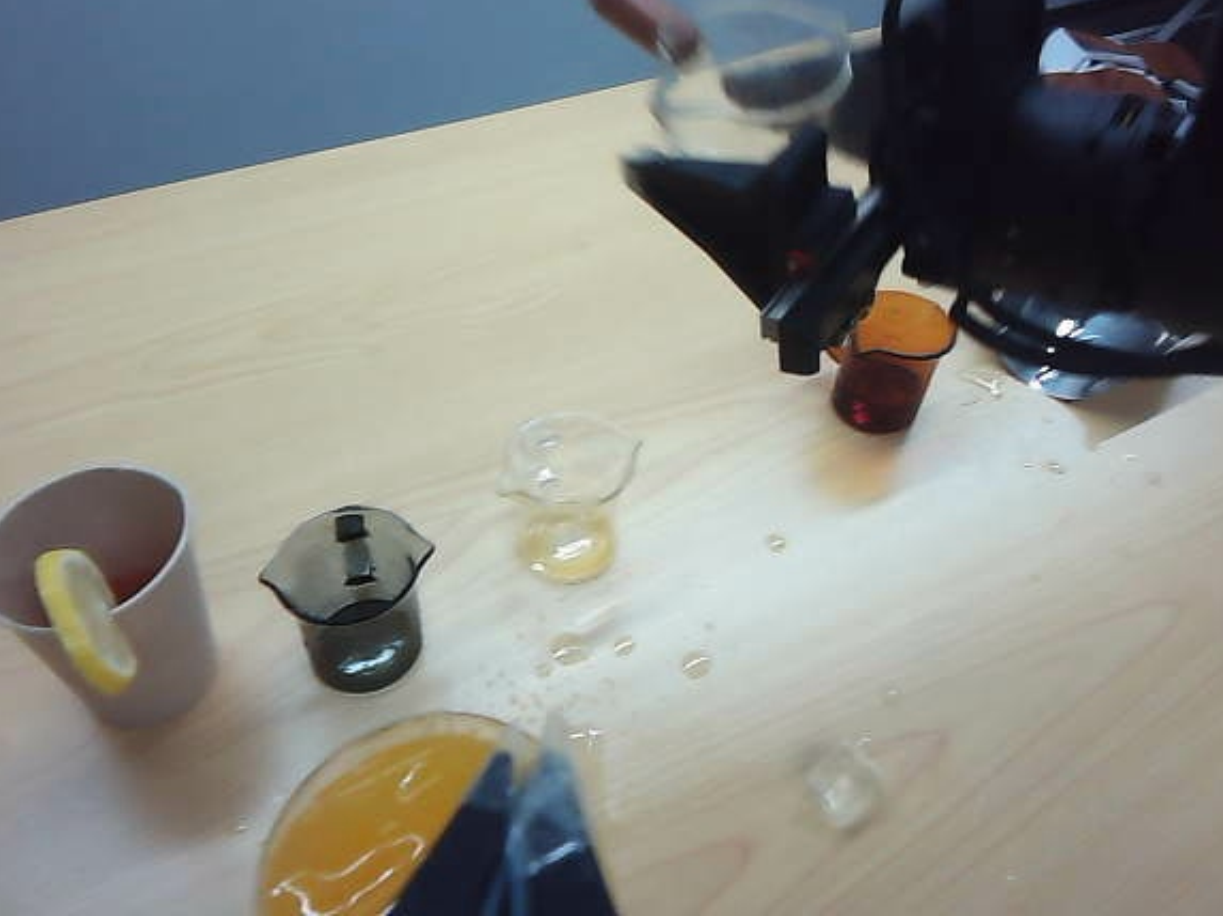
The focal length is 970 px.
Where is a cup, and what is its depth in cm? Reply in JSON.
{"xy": [124, 515], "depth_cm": 39.6}
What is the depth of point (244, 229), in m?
0.662
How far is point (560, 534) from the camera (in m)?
0.490
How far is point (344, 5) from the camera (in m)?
1.772
